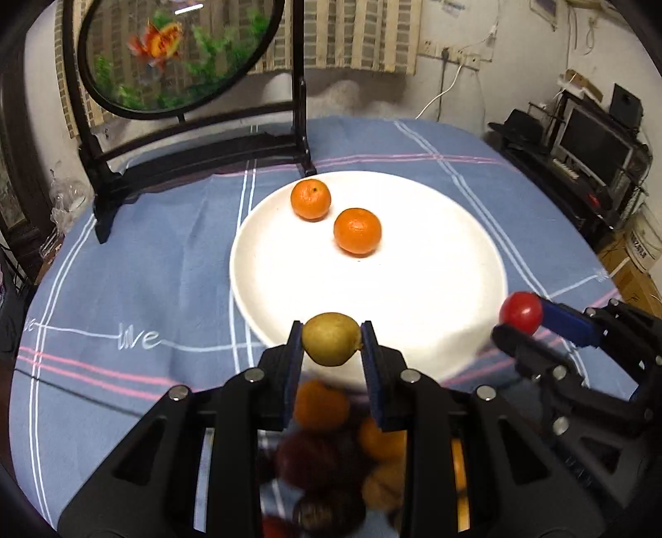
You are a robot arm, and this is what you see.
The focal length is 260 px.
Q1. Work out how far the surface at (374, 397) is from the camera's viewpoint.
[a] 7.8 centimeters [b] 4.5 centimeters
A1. a

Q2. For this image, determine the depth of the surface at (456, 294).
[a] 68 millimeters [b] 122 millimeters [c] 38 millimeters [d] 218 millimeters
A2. d

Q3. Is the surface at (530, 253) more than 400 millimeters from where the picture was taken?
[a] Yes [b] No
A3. b

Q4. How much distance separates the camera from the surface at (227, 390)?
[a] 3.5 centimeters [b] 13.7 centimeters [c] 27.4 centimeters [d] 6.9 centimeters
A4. d

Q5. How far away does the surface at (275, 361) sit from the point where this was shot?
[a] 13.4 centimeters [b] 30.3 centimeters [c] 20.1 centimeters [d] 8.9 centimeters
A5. d

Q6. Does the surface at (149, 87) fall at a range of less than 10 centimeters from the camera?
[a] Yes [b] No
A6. b

